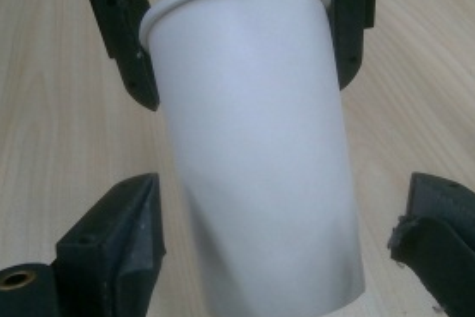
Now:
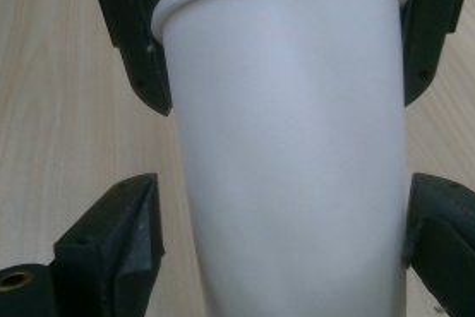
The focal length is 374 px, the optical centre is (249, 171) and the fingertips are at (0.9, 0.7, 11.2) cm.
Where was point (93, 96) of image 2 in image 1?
[86, 116]
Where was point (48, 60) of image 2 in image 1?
[45, 87]
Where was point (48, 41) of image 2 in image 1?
[44, 71]
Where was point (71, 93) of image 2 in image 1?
[66, 114]
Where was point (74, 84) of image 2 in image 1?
[69, 107]
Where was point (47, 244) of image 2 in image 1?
[49, 246]
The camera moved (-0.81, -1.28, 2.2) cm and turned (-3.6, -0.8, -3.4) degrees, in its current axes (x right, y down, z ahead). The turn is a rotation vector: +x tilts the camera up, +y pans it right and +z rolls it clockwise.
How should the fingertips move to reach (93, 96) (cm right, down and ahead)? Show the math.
Same point in image 1: (86, 116)
Lens distortion: small
Corrected for the turn = (86, 116) rotated by (3.6, 0.8, 3.4) degrees = (95, 83)
Shift in y = 83 - 96 = -13 px
Pixels from centre = 83 - 171 = -88 px
Depth = (focal length * move down - pixels from centre * move ahead) / shift = (374 * (-1.28) - (-88) * 2.2) / (-13) = (-478.72 - (-193.6)) / (-13) = -285.12 / (-13) = 21.9 cm
Right of the camera = (x - centre x) * depth / focal length = (93 - 249) * 21.9 / 374 = -9.1 cm
Down from the camera = (y - centre y) * depth / focal length = (96 - 171) * 21.9 / 374 = -4.4 cm
From the fingertips = (right, down, depth) - fingertips = (-9.1, -4.4, 21.9) - (0.9, 0.7, 11.2) = (-10.0, -5.1, 10.7) cm
Between the fingers? no
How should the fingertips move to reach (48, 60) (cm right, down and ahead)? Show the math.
Same point in image 1: (45, 87)
Lens distortion: small
Corrected for the turn = (45, 87) rotated by (3.6, 0.8, 3.4) degrees = (54, 51)
Shift in y = 51 - 60 = -9 px, too small to triangulate
Estimated depth ~ 23.0 cm
Right of the camera = (x - centre x) * depth / focal length = (48 - 249) * 23.0 / 374 = -12.4 cm
Down from the camera = (y - centre y) * depth / focal length = (60 - 171) * 23.0 / 374 = -6.8 cm
From the fingertips = (right, down, depth) - fingertips = (-12.4, -6.8, 23.0) - (0.9, 0.7, 11.2) = (-13.3, -7.5, 11.8) cm
Between the fingers? no
